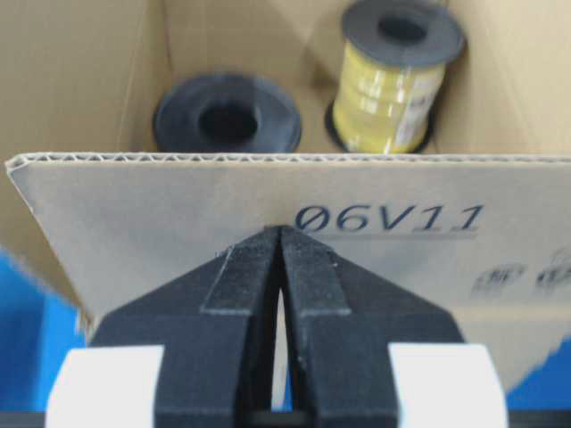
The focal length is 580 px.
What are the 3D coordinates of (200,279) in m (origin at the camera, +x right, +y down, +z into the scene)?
(-0.016, 0.011, 0.113)

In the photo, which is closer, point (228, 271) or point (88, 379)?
point (88, 379)

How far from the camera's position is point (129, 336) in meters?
0.088

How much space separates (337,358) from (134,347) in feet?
0.097

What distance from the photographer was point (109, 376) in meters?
0.079

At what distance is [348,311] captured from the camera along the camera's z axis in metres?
0.094

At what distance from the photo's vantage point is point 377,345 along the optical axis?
0.084 metres

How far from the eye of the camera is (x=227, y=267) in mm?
121

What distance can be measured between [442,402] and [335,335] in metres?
0.018

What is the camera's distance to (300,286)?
106 millimetres

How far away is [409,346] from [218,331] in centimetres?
2.8

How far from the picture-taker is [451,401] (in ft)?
0.258

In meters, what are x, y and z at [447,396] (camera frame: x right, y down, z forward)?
(0.022, 0.024, 0.079)

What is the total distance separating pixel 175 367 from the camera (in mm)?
80

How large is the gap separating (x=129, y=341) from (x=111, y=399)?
0.035 ft

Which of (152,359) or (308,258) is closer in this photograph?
(152,359)

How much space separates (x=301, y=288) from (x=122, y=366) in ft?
0.120

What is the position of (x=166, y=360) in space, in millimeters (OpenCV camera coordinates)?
(-16, 19, 82)

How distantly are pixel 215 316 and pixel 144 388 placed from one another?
18 mm

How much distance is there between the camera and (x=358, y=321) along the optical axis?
0.093 meters
